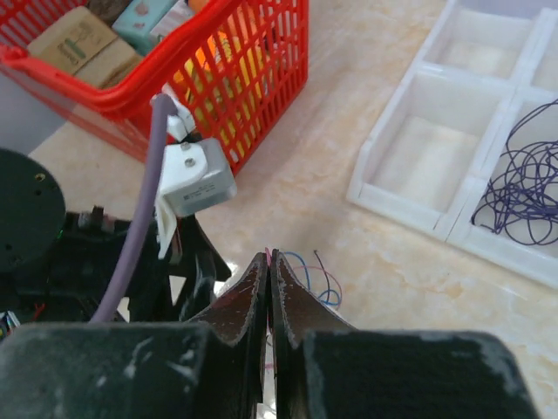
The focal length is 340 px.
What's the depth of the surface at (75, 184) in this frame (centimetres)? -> Somewhere near 55.1 centimetres.
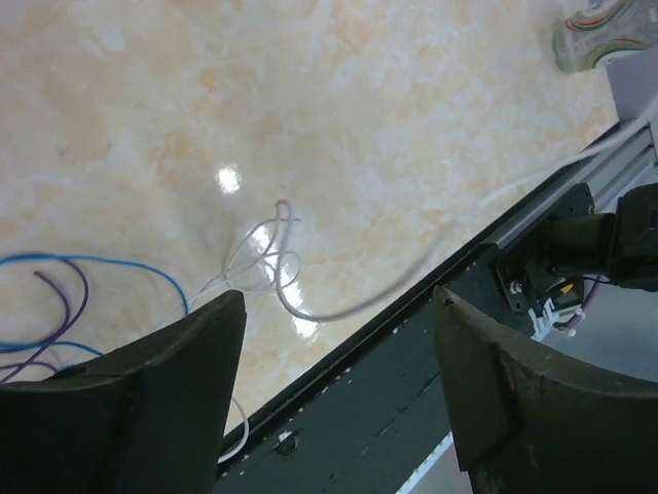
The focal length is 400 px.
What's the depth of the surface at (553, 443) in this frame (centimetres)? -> Somewhere near 6.4 centimetres.
